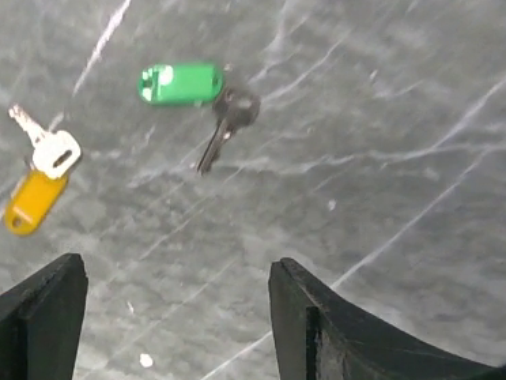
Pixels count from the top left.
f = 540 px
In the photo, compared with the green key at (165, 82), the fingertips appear lower.
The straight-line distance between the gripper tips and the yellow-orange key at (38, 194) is 183 millimeters.
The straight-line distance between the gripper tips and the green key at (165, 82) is 177 millimeters.
